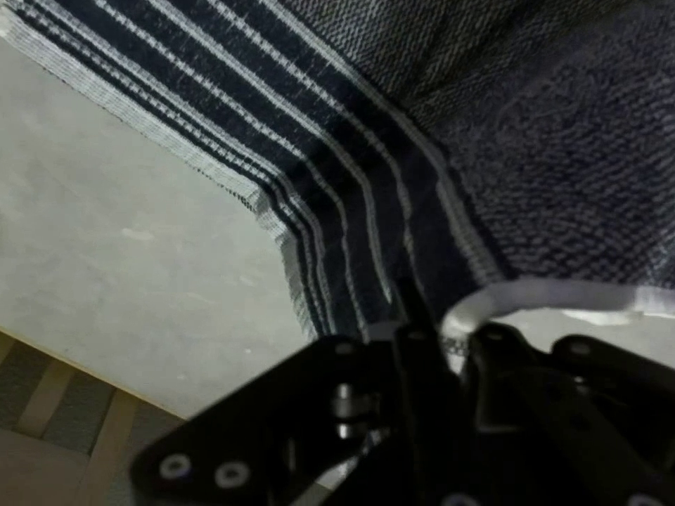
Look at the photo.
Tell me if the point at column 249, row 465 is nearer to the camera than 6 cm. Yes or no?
No

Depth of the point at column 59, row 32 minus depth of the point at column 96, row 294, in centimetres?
-13.9 cm

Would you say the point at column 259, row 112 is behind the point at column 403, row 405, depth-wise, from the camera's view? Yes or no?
Yes

